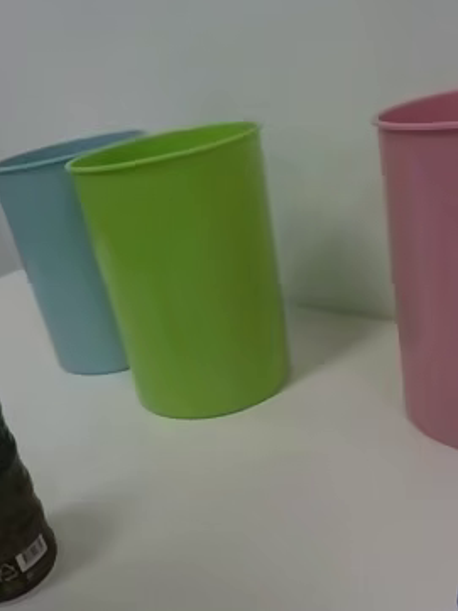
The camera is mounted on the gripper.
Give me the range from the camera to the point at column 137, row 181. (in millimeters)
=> 500
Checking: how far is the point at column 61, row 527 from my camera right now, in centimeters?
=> 46.2
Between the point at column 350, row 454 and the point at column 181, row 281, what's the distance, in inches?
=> 7.4
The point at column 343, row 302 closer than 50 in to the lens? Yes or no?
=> Yes
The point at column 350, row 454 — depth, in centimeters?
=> 48.6
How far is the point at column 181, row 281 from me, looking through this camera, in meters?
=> 0.532
